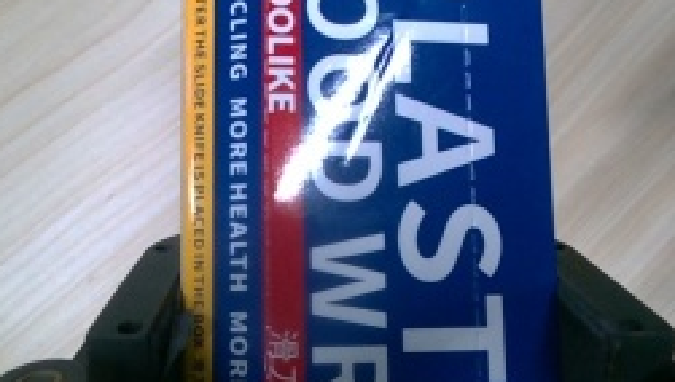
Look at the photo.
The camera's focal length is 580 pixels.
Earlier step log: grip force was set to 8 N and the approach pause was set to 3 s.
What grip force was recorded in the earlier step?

8 N

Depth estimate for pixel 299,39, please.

87 millimeters

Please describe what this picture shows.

A glossy, mainly blue box with red and yellow stripes and large white lettering is positioned between two dark gripper jaws, above a light wood-grain surface.

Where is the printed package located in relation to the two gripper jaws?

Between the two jaws

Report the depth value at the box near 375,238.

82 millimeters

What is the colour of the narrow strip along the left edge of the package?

Yellow-orange

